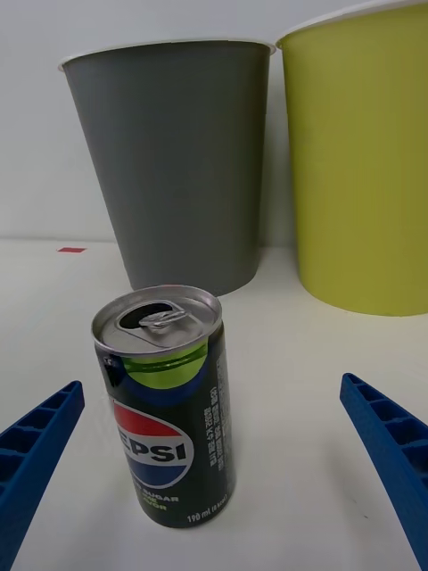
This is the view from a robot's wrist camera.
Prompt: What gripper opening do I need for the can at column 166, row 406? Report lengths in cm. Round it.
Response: About 5 cm.

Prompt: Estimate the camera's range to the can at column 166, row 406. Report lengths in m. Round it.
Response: It's 0.13 m away.

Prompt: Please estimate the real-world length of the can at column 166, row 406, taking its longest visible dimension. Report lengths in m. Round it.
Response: close to 0.11 m

